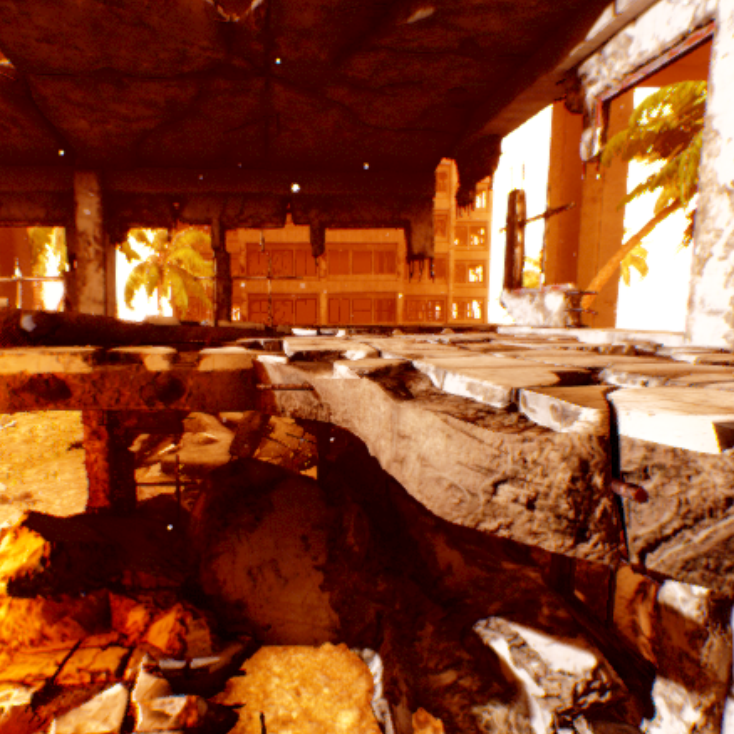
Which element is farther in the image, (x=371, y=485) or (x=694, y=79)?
(x=694, y=79)

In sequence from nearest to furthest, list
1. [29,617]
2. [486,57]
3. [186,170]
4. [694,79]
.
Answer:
[29,617] → [486,57] → [186,170] → [694,79]

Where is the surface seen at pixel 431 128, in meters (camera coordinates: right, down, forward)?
(0.77, -2.96, 7.05)

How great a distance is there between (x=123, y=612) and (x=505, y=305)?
5.38 m

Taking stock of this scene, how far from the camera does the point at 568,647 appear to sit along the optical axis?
4.05 metres

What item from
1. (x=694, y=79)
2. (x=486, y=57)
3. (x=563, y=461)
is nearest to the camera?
(x=563, y=461)

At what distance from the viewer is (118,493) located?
7.27 metres

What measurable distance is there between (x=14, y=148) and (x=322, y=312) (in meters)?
27.2

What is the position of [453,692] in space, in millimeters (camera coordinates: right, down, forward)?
(726, 2793, 4477)

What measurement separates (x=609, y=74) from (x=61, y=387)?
4.77 metres

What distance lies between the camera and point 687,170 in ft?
45.4

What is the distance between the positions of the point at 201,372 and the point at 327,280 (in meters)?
31.4

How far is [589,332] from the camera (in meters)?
4.64

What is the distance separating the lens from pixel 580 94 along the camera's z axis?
508cm

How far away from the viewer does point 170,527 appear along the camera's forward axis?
23.4ft

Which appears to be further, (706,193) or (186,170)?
(186,170)

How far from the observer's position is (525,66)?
572 cm

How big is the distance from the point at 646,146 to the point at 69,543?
17.3 metres

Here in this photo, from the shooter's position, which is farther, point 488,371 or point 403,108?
point 403,108

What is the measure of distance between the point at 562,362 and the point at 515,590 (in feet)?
11.8

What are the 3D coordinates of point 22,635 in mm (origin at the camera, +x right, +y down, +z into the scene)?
(-3340, 2611, 4740)

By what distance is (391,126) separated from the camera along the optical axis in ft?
22.7

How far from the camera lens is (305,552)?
19.3 feet
